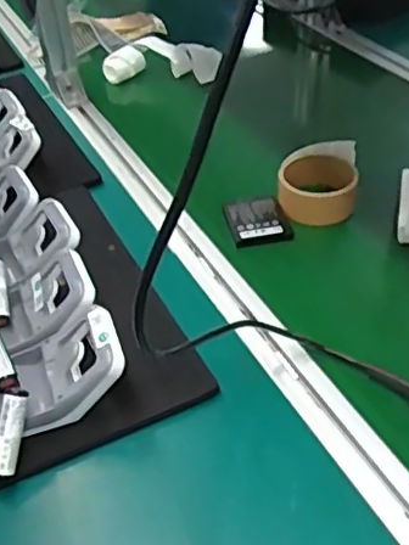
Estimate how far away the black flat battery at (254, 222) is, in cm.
74.0
